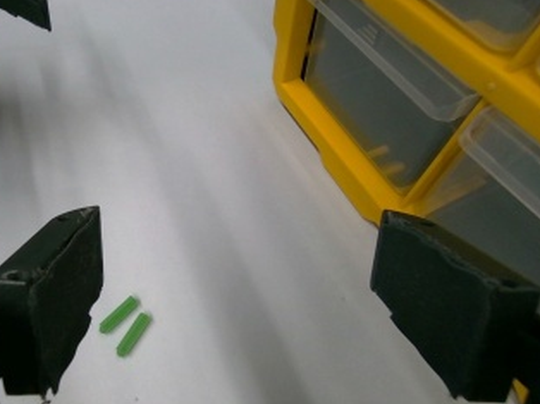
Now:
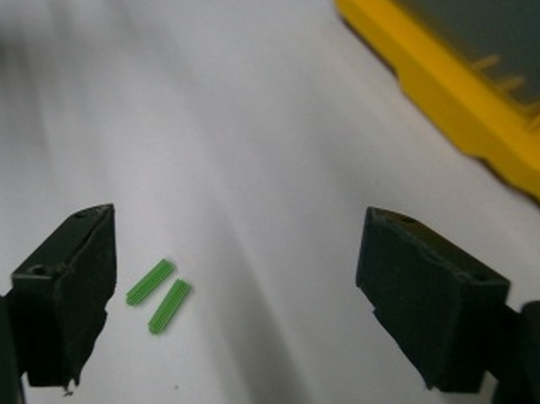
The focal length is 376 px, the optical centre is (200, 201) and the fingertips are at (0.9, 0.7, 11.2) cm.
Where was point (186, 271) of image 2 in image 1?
[148, 306]
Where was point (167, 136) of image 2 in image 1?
[138, 192]
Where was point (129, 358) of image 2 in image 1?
[100, 376]
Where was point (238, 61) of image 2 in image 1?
[198, 131]
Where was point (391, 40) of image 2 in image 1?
[314, 128]
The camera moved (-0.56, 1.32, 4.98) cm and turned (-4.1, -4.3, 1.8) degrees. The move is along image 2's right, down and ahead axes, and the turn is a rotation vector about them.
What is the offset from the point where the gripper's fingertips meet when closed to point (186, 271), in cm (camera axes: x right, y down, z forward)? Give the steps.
In image 1: (148, 306)
Lens distortion: small
Corrected for the turn = (148, 306) rotated by (4.1, 4.3, -1.8) degrees = (180, 278)
Disparity in y = 278 - 271 = 7 px, too small to triangulate
Estimated depth ≈ 17.5 cm
Right of the camera = (x - centre x) × depth / focal length = (186 - 200) × 17.5 / 376 = -0.7 cm
Down from the camera = (y - centre y) × depth / focal length = (271 - 201) × 17.5 / 376 = 3.3 cm
From the fingertips = (right, down, depth) - fingertips = (-0.7, 3.3, 17.5) - (0.9, 0.7, 11.2) = (-1.6, 2.6, 6.3) cm
Between the fingers? no
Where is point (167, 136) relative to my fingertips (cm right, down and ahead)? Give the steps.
In image 1: (138, 192)
Lens distortion: small
Corrected for the turn = (138, 192) rotated by (4.1, 4.3, -1.8) degrees = (166, 167)
Disparity in y = 167 - 136 = 31 px
Pixels from centre = 167 - 201 = -34 px
Depth = (focal length × move down - pixels from centre × move ahead) / disparity = (376 × 1.32 - (-34) × 4.98) / 31 = (496.32 - (-169.32)) / 31 = 665.64 / 31 = 21.5 cm
Right of the camera = (x - centre x) × depth / focal length = (167 - 200) × 21.5 / 376 = -1.9 cm
Down from the camera = (y - centre y) × depth / focal length = (136 - 201) × 21.5 / 376 = -3.7 cm
From the fingertips = (right, down, depth) - fingertips = (-1.9, -3.7, 21.5) - (0.9, 0.7, 11.2) = (-2.8, -4.4, 10.3) cm
Between the fingers? no
